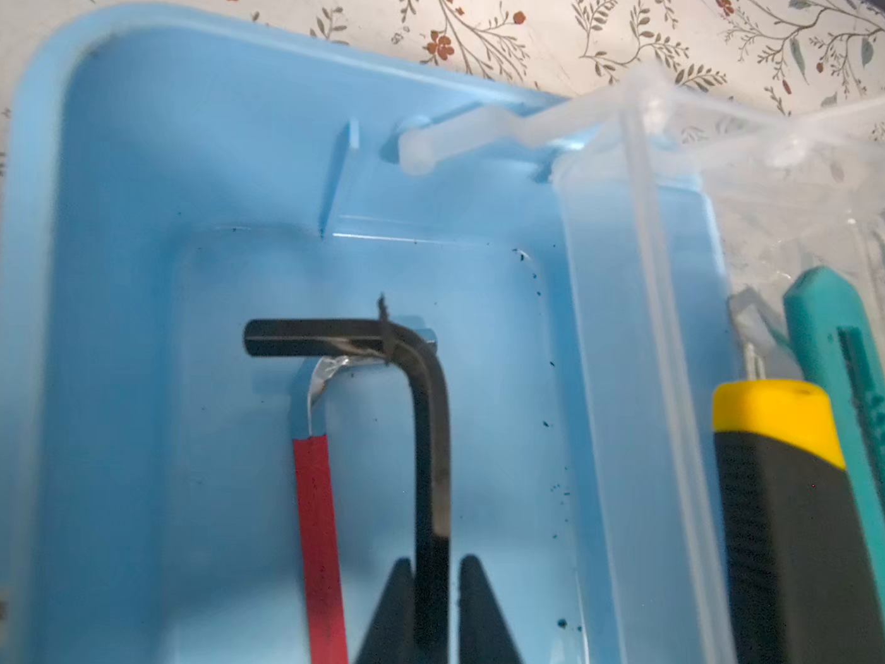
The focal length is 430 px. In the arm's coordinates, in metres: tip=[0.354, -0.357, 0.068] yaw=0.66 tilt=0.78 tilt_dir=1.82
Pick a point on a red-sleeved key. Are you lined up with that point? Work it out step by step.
Red-sleeved key: pixel (315, 517)
Spot straight below the gripper: (430, 585)
Gap right in the image: about -0.020 m
Gap up in the image: about 0.009 m
Image right, in the arm's axes = (cos(yaw), sin(yaw)) = (cos(0.66), sin(0.66)) = (0.790, 0.613)
Image up, in the arm's axes = (-sin(yaw), cos(yaw)) = (-0.613, 0.790)
Move = gap right * image right + gap up * image up = -0.020 * (0.790, 0.613) + 0.009 * (-0.613, 0.790) = (-0.021, -0.005) m
New position = tip + move = (0.354, -0.357) + (-0.021, -0.005) = (0.333, -0.362) m
Distance to move = sqrt((-0.021)^2 + (-0.005)^2) = 0.022 m
Lined up (within 0.02 m)? 0.022 >= 0.02, so no
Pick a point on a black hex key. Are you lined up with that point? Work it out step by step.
Black hex key: pixel (427, 419)
Spot straight below the gripper: (430, 585)
Gap right in the image: about -0.004 m
Gap up in the image: about 0.034 m
Image right, in the arm's axes = (cos(yaw), sin(yaw)) = (cos(0.66), sin(0.66)) = (0.790, 0.613)
Image up, in the arm's axes = (-sin(yaw), cos(yaw)) = (-0.613, 0.790)
Move = gap right * image right + gap up * image up = -0.004 * (0.790, 0.613) + 0.034 * (-0.613, 0.790) = (-0.024, 0.024) m
New position = tip + move = (0.354, -0.357) + (-0.024, 0.024) = (0.330, -0.333) m
Distance to move = sqrt((-0.024)^2 + 0.024^2) = 0.034 m
Lined up (within 0.02 m)? 0.034 >= 0.02, so no
